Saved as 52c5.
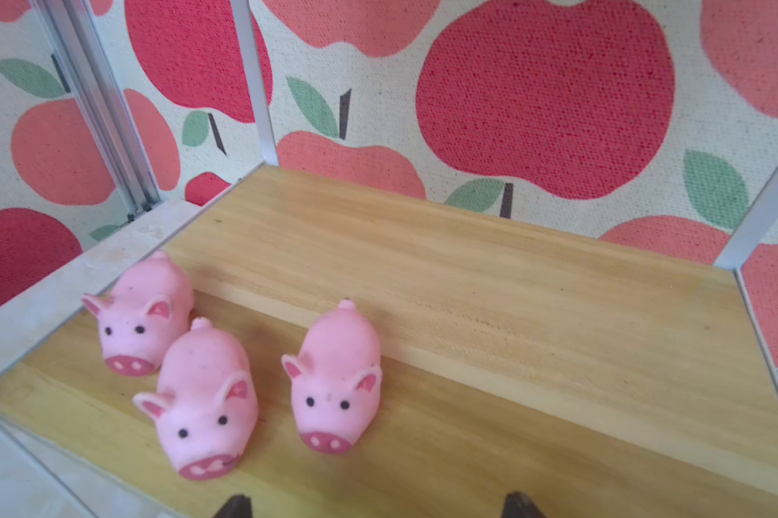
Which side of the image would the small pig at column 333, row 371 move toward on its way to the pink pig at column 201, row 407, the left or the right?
left

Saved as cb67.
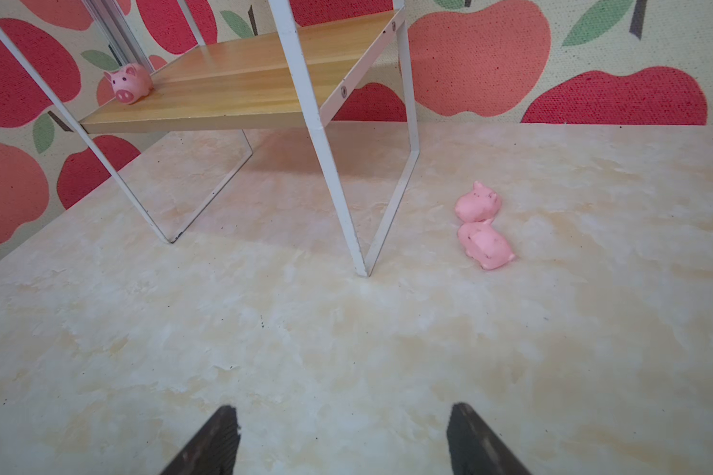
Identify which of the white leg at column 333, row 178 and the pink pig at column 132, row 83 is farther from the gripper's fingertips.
pink pig

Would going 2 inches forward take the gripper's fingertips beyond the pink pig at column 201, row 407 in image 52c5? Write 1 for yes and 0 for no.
1

